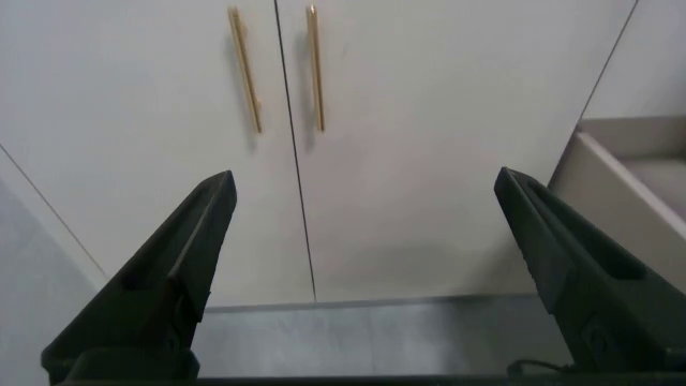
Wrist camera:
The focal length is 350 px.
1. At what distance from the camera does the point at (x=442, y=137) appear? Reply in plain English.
It's 19.4 in away.
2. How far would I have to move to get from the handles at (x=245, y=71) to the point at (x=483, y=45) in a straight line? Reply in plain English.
Approximately 10.8 in.
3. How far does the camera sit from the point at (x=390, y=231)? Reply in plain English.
About 24.4 in from the camera.
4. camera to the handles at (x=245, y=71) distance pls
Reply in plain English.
Somewhere near 14.6 in.
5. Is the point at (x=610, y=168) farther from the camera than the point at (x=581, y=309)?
Yes.
